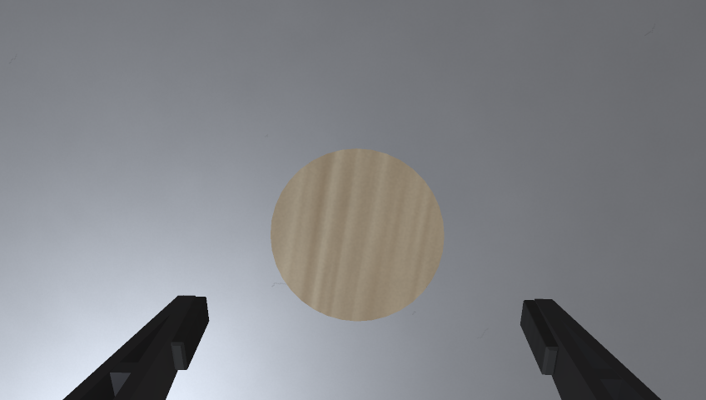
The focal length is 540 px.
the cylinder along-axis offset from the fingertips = 3.6 centimetres
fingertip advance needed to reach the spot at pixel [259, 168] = 12.2 centimetres
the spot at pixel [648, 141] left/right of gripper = right
